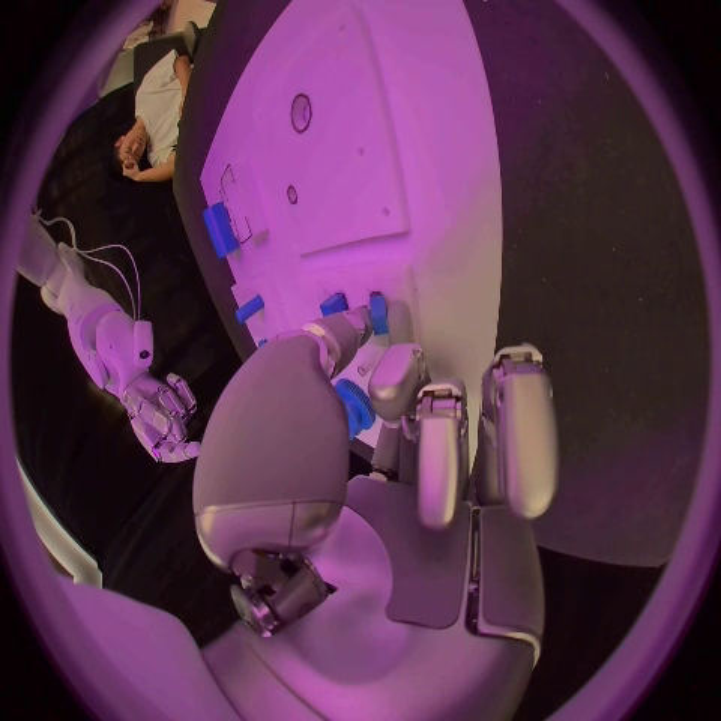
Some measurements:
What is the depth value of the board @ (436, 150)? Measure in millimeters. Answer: 78 millimeters.
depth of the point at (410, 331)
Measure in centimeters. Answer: 13.2 centimeters.
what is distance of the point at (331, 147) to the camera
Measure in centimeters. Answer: 9.9 centimeters.
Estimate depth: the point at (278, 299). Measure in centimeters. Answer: 24.0 centimeters.
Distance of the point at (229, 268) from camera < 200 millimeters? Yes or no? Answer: No.
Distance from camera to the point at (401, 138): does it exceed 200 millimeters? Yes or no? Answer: No.
